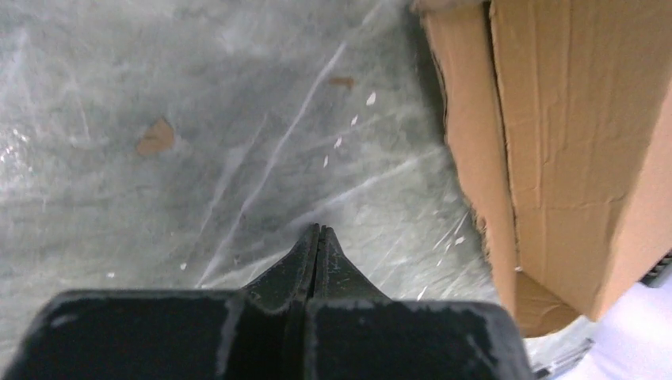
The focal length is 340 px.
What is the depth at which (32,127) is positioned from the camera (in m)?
0.09

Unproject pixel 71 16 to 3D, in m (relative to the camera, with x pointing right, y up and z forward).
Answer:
(-0.062, 0.041, 0.079)

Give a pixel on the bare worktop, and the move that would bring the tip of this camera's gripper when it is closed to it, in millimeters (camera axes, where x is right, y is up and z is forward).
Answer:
(238,79), offset (-24, 52, -45)

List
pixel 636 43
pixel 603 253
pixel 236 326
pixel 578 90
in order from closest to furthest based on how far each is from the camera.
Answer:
pixel 236 326, pixel 636 43, pixel 578 90, pixel 603 253

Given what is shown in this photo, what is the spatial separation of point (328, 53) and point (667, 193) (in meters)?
0.17

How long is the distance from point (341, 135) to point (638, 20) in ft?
0.32

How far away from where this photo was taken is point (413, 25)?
0.12m

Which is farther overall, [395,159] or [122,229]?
[395,159]

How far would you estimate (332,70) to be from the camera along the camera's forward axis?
118 mm

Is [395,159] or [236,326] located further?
[395,159]

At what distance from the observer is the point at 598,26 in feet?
0.35

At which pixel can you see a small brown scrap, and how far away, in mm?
(156, 136), 101 mm

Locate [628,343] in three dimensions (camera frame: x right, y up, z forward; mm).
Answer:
(558, -289, 645)

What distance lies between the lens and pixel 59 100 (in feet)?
0.28

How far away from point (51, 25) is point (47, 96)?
1.7cm

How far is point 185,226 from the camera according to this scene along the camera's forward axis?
12.1 centimetres

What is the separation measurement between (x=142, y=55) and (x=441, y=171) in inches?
5.44

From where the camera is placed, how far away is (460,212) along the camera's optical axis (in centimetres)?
20.3

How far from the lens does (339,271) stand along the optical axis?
9.3 cm

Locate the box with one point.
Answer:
[555,158]
